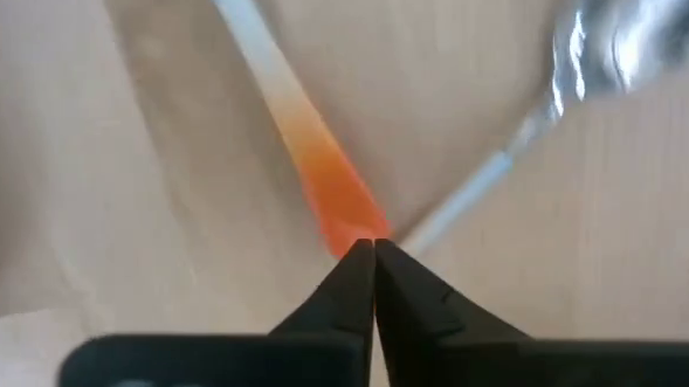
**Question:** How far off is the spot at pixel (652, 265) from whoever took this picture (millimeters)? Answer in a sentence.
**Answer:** The camera is separated from the spot at pixel (652, 265) by 149 millimeters.

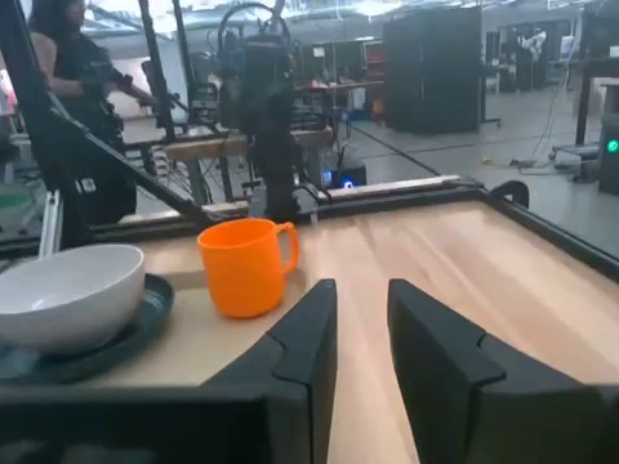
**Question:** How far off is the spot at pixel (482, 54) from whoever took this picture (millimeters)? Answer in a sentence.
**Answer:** The camera is separated from the spot at pixel (482, 54) by 4605 millimeters.

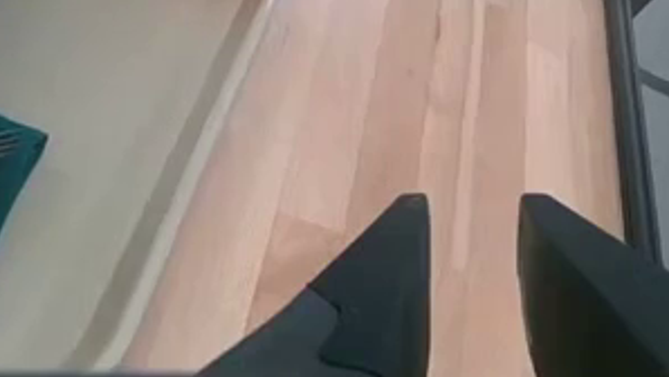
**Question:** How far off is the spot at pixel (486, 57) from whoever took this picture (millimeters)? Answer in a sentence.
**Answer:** The camera is separated from the spot at pixel (486, 57) by 626 millimeters.

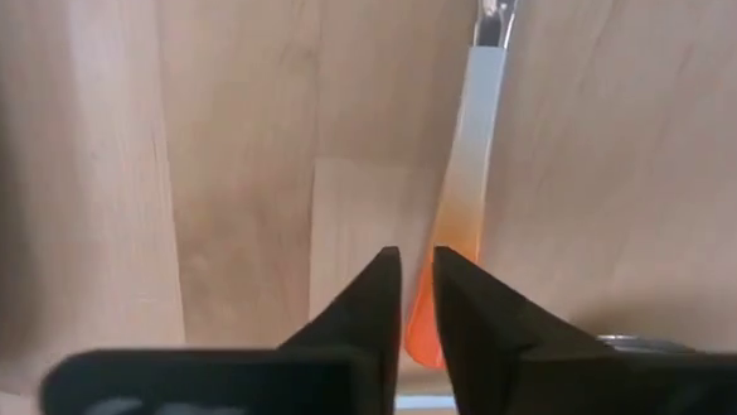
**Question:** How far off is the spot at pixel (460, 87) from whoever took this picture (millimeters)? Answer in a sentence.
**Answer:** The camera is separated from the spot at pixel (460, 87) by 104 millimeters.

